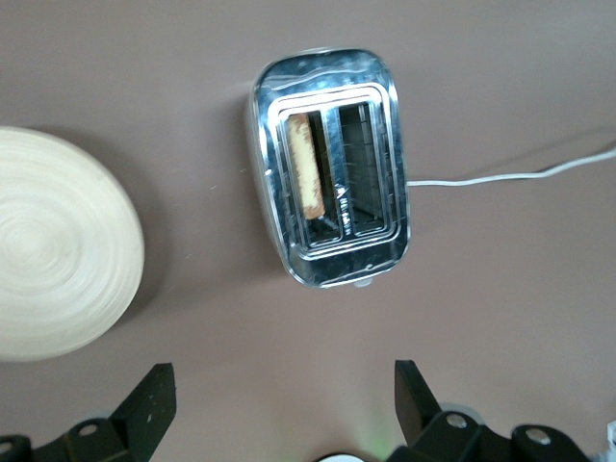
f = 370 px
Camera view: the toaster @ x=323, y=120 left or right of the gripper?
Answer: Hmm, right.
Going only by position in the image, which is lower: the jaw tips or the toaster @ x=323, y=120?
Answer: The jaw tips are lower in the image.
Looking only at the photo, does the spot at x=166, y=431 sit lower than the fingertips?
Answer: Yes.
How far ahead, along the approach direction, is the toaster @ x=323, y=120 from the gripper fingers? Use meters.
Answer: 0.232 meters in the pointing direction.
